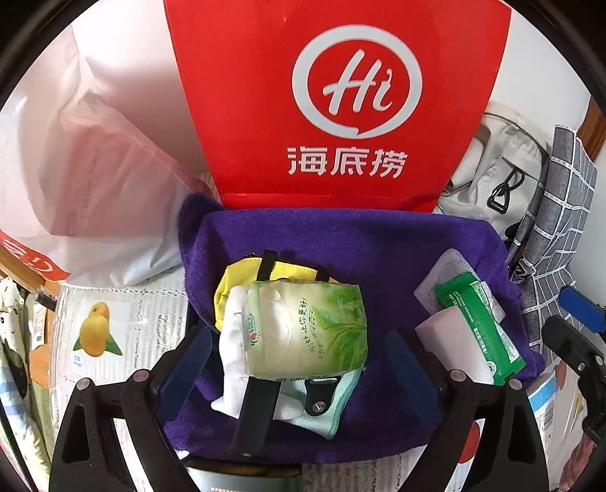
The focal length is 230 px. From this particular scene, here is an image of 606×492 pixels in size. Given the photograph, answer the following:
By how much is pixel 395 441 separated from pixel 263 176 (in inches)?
9.33

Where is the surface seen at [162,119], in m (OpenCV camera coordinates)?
(-0.166, -0.174, 0.206)

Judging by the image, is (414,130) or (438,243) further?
(438,243)

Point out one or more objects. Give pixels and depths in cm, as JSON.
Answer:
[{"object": "green tissue pack", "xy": [306, 329], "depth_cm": 13.1}, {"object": "fruit-print sheet", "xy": [113, 333], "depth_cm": 18.1}, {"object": "white cloth", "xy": [231, 382], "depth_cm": 12.3}, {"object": "yellow pouch", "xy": [280, 268], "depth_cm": 19.1}, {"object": "purple towel", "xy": [341, 246], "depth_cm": 22.2}, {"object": "red paper bag", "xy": [341, 94], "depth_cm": 11.7}]

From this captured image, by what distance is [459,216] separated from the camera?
0.239 metres

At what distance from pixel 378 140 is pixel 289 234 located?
0.114 metres

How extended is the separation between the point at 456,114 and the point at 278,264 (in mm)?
193

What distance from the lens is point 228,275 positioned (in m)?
0.178

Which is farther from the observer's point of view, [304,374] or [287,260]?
[287,260]

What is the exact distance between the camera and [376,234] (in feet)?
0.725

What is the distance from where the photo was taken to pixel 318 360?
0.127 m

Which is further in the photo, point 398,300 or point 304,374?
point 398,300

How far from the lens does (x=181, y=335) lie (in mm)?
190

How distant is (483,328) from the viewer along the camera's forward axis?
16.3 centimetres

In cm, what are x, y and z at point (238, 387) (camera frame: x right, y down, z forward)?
(-3.6, 7.5, 12.3)

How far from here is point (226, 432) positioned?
13.8cm

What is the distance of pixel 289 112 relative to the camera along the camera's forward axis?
130 millimetres
